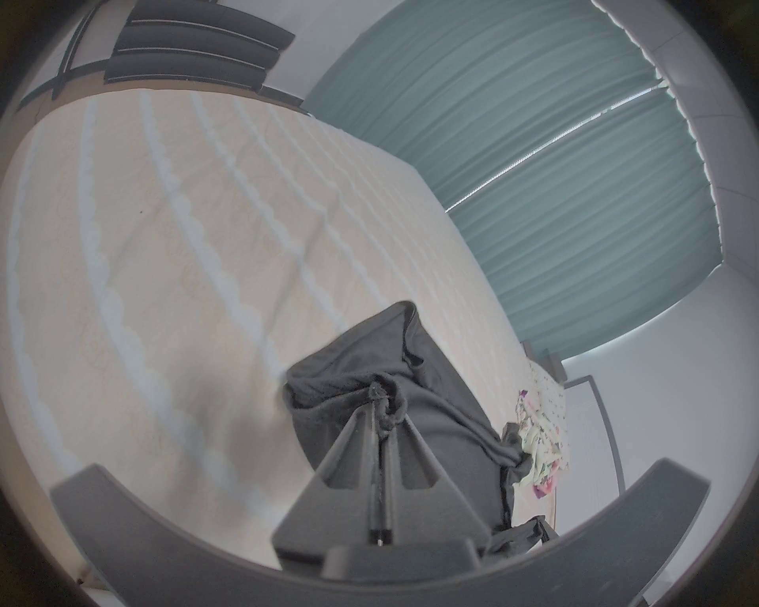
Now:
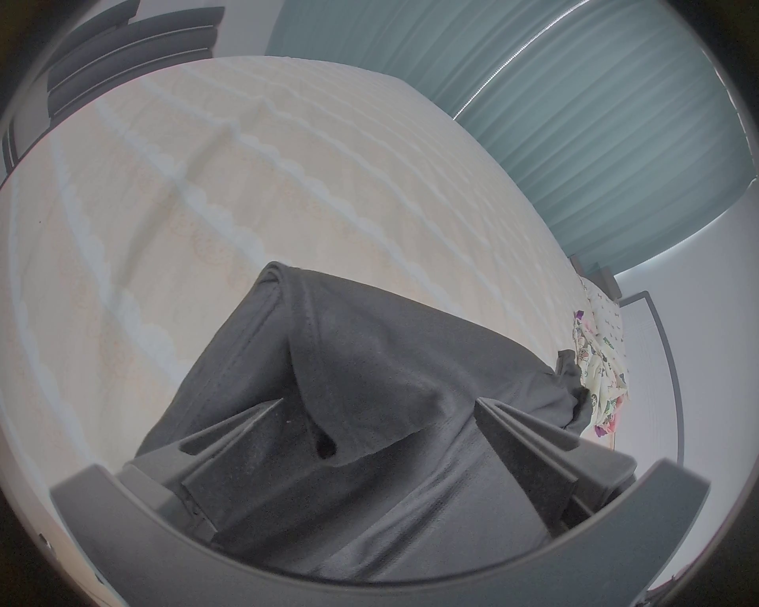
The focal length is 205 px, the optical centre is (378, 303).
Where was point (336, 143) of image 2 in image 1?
[381, 248]
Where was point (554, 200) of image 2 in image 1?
[516, 292]
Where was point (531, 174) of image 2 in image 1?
[502, 269]
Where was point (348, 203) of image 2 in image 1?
[388, 302]
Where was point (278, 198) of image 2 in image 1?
[355, 292]
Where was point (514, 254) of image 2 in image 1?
[476, 342]
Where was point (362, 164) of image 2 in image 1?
[395, 270]
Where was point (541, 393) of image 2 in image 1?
[486, 444]
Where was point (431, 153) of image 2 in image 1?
[432, 257]
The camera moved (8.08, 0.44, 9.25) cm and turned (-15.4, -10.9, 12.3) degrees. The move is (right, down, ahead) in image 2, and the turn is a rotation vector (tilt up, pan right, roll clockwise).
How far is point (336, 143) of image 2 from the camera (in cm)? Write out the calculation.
Same point in image 1: (381, 248)
Lens distortion: too large to triangulate
Depth by eye ≈ 19.0 cm
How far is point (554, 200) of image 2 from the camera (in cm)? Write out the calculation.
Same point in image 1: (516, 292)
Lens distortion: too large to triangulate
Depth by eye ≈ 102.3 cm
